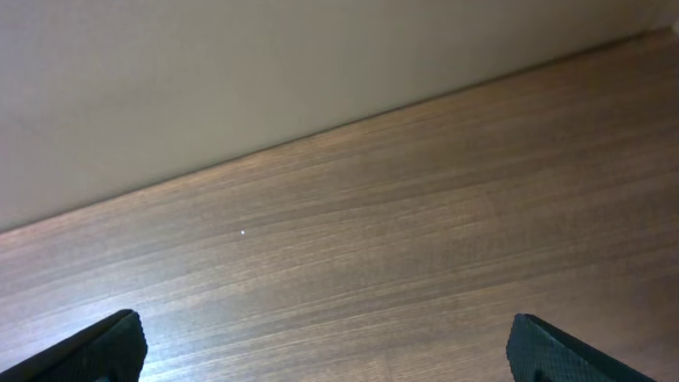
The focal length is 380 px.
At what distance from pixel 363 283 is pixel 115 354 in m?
0.365

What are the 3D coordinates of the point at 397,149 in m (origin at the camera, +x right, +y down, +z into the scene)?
(0.075, -0.054, 0.495)

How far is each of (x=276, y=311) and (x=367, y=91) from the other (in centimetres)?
28.7

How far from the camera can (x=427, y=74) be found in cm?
47.5

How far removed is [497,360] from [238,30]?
0.409 metres

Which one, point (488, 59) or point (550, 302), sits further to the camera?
point (488, 59)

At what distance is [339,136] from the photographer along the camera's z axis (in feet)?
1.681

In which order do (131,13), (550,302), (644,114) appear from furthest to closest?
(644,114) → (550,302) → (131,13)

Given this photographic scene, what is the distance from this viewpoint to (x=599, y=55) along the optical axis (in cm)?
51.5

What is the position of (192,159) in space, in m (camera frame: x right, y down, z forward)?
(-0.198, -0.042, 0.500)

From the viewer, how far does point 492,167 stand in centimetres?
46.8

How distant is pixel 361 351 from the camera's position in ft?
1.319

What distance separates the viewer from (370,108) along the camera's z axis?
1.658ft

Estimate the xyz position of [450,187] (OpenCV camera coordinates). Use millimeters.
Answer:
(136, -4, 465)

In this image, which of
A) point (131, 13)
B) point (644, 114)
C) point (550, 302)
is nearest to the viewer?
point (131, 13)

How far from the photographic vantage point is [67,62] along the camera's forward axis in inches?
12.68

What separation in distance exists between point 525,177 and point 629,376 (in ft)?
1.423

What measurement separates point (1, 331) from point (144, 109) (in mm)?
353

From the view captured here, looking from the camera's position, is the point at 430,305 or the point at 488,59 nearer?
the point at 430,305

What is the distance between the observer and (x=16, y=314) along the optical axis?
1.536 feet

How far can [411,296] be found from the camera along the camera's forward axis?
418mm

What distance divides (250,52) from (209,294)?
11.07 inches

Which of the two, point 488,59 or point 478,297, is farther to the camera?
point 488,59
